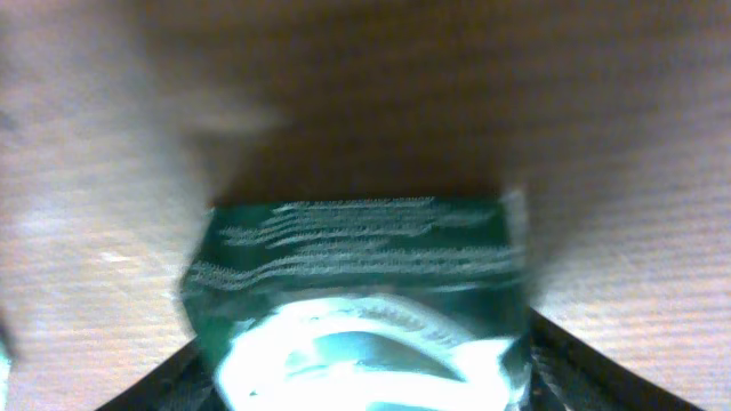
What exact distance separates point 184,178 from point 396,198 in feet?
0.143

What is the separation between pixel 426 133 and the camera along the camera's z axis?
67 millimetres

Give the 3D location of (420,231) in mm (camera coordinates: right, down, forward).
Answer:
(10, 5, 66)

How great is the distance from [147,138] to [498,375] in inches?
3.06

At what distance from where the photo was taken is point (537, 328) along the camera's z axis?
3.15 inches

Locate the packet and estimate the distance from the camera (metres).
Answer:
[355,284], 0.060 metres

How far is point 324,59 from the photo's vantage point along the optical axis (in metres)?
0.061

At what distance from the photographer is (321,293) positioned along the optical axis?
0.060 meters

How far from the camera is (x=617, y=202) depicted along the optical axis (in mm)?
73

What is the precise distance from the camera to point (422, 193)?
7.5 cm

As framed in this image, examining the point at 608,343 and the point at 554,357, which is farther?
the point at 608,343

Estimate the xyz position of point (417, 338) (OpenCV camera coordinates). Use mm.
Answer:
(9, 22, 62)

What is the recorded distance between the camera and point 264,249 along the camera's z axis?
67mm

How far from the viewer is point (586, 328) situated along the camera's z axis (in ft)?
0.311

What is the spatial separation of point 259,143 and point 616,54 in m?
0.062

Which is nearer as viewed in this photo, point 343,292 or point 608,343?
point 343,292

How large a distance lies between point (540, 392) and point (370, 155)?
0.206ft
